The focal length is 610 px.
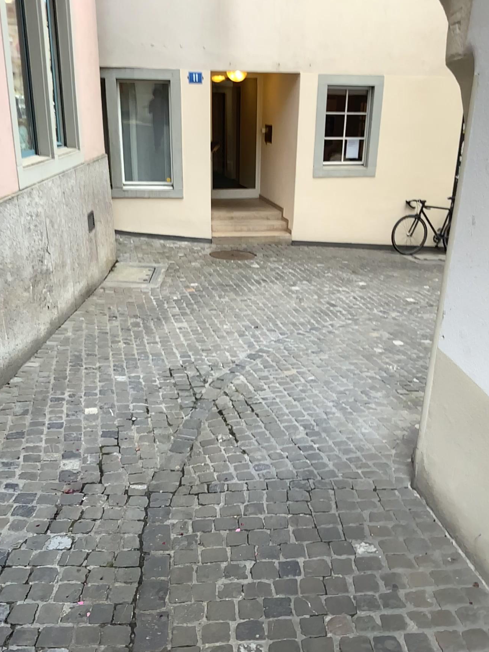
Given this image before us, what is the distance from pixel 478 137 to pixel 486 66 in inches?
10.1

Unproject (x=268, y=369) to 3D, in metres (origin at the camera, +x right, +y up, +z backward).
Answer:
(0.18, -0.33, -4.62)

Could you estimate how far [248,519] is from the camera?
2.70 m

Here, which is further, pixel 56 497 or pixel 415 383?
pixel 415 383

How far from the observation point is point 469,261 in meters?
2.43

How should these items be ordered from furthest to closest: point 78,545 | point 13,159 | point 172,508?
1. point 13,159
2. point 172,508
3. point 78,545

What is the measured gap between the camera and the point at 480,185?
2355 mm

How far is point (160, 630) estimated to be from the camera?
2069 mm

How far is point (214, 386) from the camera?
4.28 metres

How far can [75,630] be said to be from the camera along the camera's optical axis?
2.05m

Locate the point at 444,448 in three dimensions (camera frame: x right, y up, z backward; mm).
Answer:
(871, -536, -2644)

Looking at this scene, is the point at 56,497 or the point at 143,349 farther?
the point at 143,349

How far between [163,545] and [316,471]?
93 centimetres

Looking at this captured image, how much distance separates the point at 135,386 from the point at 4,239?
131 centimetres

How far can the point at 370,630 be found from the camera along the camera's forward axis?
205 centimetres

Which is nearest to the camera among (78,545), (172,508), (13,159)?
(78,545)

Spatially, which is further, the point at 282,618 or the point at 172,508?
the point at 172,508

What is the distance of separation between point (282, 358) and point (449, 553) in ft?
8.47

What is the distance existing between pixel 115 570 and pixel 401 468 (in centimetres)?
156

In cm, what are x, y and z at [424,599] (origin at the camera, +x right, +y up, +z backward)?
(65, -98, -219)

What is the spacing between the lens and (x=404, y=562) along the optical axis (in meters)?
2.38

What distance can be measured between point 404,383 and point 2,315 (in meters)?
2.85

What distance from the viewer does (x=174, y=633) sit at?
2.06m
